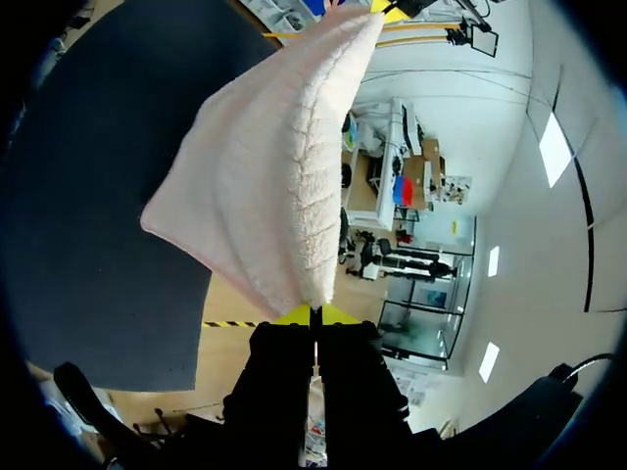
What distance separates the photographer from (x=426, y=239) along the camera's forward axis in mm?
4236

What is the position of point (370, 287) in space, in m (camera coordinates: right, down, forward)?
(0.932, 0.973, 3.494)

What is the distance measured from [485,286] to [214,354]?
428.4 cm

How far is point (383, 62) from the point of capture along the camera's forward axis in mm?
1427

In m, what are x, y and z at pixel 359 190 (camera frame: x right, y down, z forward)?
(0.537, -0.555, 2.649)

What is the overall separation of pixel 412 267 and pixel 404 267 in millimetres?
127

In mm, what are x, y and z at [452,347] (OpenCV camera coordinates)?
(2746, 2352, 3087)

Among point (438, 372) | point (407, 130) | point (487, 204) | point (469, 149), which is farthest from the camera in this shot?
point (487, 204)

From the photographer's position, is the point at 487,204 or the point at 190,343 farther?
the point at 487,204

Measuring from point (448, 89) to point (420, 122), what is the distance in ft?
2.056

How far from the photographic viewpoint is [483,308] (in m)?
2.629

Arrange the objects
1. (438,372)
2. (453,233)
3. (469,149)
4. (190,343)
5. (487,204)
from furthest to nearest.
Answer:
(453,233) > (487,204) > (438,372) > (469,149) > (190,343)

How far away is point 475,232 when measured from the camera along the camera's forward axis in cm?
355.0

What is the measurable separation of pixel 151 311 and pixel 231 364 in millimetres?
1335

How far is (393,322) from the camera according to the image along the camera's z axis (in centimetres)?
407.4

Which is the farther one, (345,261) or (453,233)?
(453,233)

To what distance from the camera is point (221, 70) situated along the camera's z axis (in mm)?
392

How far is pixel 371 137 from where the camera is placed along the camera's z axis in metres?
2.286

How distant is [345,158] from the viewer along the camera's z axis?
7.476 feet

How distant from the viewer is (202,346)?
1.119 metres

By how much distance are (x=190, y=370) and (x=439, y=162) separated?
3106mm

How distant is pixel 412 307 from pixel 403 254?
84.42 inches
